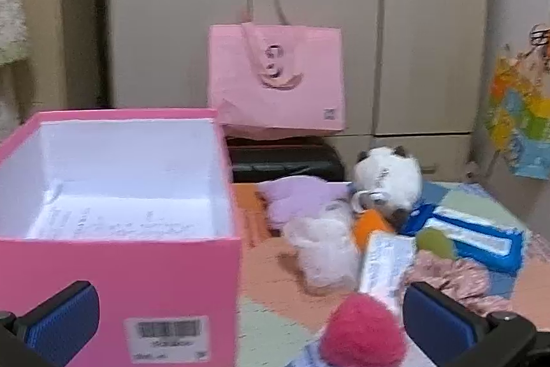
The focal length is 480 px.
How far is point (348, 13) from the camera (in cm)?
116.4
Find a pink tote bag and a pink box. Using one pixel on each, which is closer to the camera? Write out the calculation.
Pink tote bag: pixel (274, 78), depth ≈ 108.8 cm
Pink box: pixel (118, 199), depth ≈ 54.0 cm
Comparison: 54.0 < 108.8
Closer to the camera: pink box
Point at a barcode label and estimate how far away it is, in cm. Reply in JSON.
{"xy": [153, 340], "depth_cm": 28.0}
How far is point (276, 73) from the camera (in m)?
1.090
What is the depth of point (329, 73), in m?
1.094
